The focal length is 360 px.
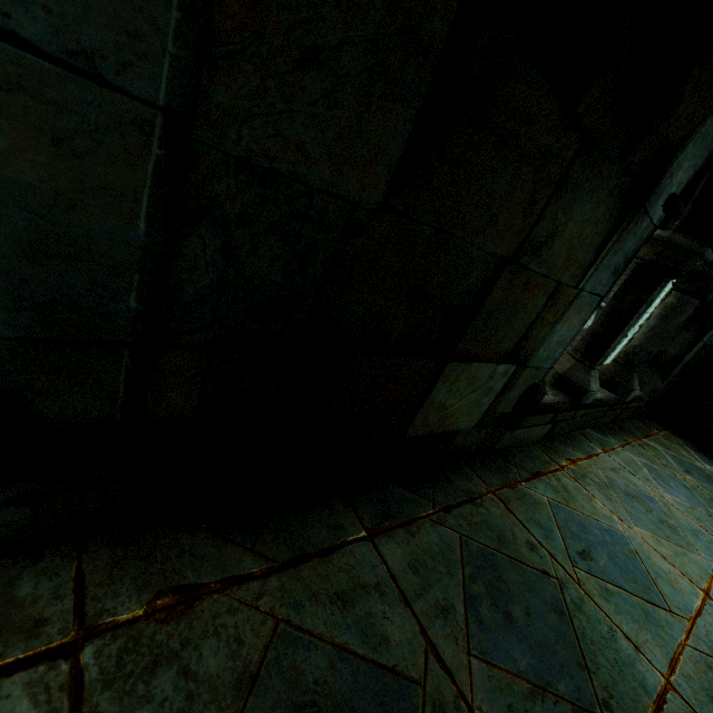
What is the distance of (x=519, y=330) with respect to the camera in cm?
155

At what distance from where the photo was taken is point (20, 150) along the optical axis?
0.50m

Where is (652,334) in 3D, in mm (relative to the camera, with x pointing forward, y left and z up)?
(3059, -2538, 186)

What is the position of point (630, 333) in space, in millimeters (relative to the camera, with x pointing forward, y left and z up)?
(17203, -13198, 1102)

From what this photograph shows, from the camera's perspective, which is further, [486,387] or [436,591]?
[486,387]

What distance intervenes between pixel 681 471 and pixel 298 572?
12.8ft

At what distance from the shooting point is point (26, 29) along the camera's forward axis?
44cm

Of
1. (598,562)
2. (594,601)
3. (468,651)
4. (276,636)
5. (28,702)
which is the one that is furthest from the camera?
(598,562)

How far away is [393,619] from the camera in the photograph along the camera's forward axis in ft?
3.67

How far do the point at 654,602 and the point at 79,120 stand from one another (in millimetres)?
2589

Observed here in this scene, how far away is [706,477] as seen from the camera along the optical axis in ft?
11.4

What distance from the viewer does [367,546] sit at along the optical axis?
4.28 ft

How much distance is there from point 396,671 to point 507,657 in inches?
16.7

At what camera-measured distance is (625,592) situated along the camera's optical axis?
1.64m

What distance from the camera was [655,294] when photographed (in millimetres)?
2350

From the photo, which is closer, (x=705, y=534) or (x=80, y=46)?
(x=80, y=46)

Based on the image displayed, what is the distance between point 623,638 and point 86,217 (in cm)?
217

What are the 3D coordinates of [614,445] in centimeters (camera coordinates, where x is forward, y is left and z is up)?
(322, -233, -80)

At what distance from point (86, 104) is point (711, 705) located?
2.48 metres

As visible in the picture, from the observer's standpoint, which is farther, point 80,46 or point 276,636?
point 276,636

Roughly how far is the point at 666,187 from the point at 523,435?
1.55 m

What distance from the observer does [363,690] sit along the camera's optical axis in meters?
0.93

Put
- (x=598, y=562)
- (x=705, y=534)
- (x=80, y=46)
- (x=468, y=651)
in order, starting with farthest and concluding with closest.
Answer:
(x=705, y=534)
(x=598, y=562)
(x=468, y=651)
(x=80, y=46)
